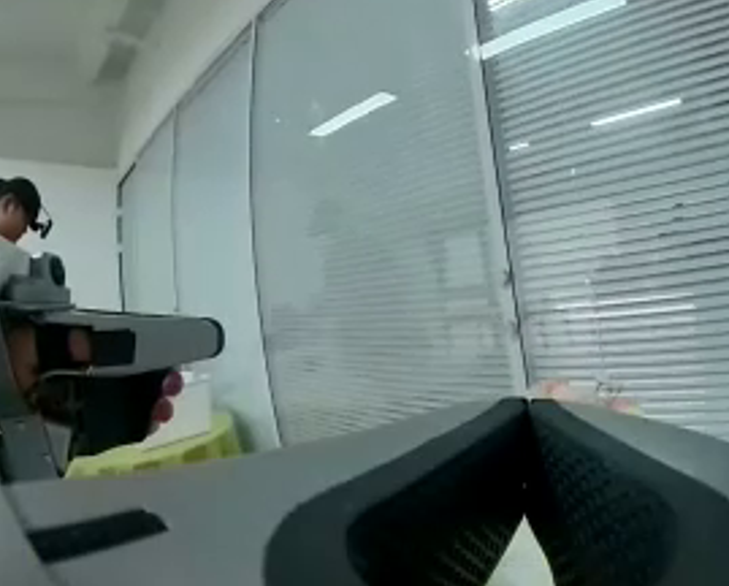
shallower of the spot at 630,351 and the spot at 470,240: The spot at 630,351.
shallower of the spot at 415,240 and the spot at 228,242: The spot at 415,240.
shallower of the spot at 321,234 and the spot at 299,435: The spot at 321,234.
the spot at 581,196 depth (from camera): 0.67 metres.
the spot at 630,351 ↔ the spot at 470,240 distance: 0.41 metres.
